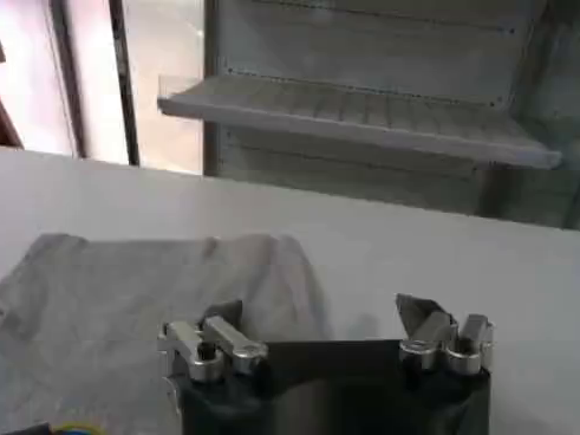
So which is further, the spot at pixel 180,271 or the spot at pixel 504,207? spot at pixel 504,207
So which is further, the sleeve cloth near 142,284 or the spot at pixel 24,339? sleeve cloth near 142,284
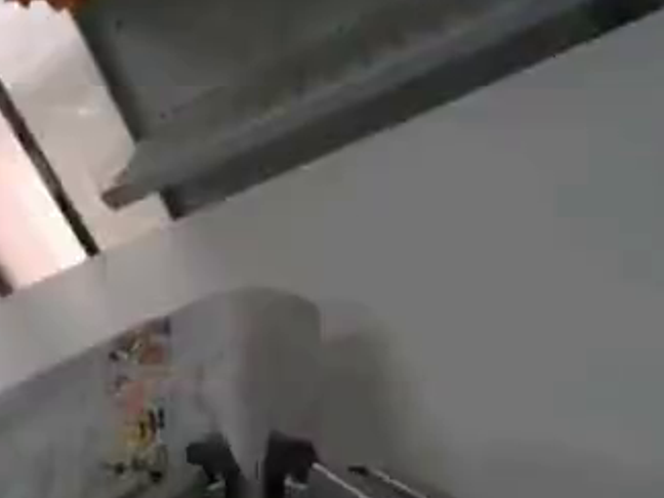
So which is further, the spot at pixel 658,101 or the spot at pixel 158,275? spot at pixel 158,275
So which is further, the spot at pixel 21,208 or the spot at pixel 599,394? spot at pixel 21,208
